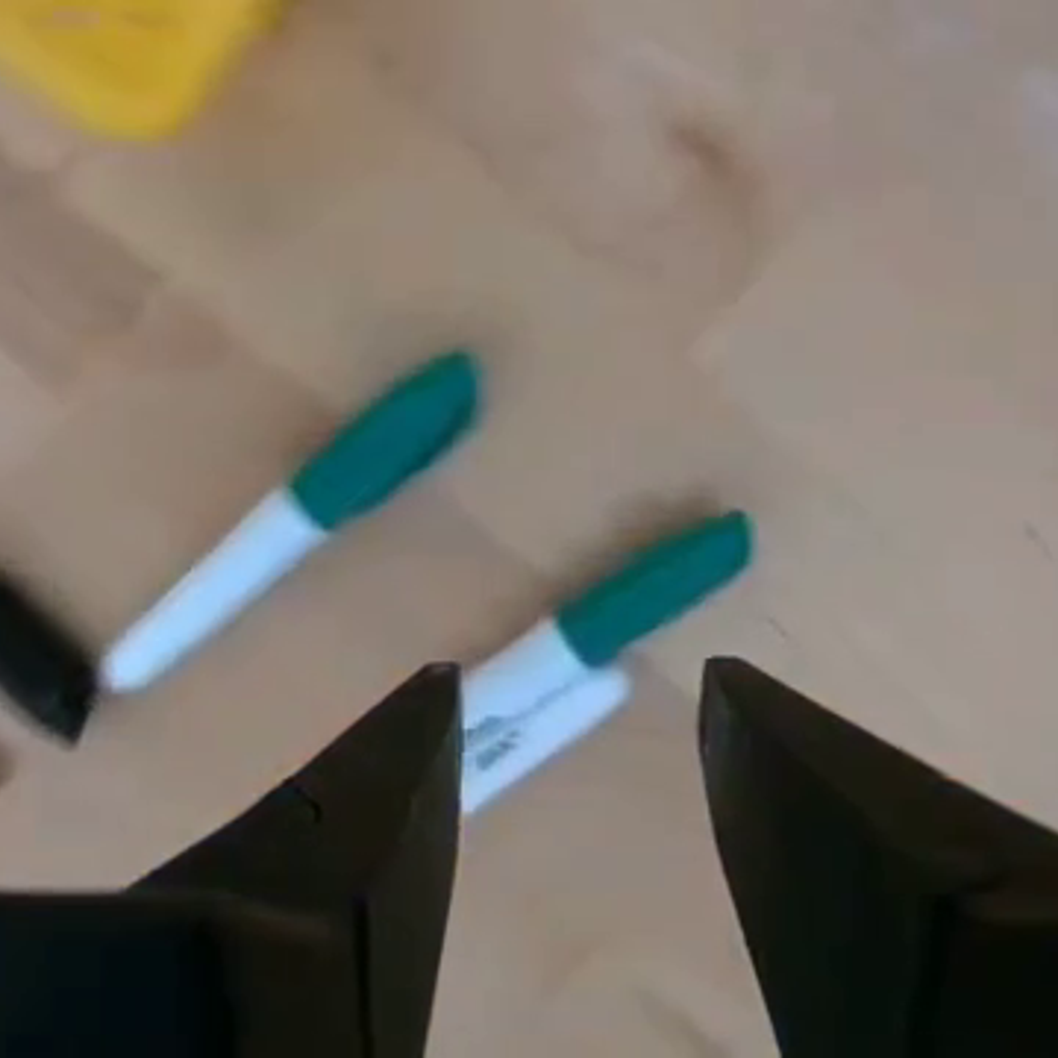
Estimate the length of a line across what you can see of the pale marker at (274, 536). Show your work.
True span ~ 9.0 cm
Endpoints: (103, 677), (478, 370)
Apparent span = sqrt((478 - 103)**2 + (677 - 370)**2) = 485 px
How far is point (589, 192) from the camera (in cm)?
16.2
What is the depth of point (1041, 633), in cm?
19.5
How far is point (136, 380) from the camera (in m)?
0.17
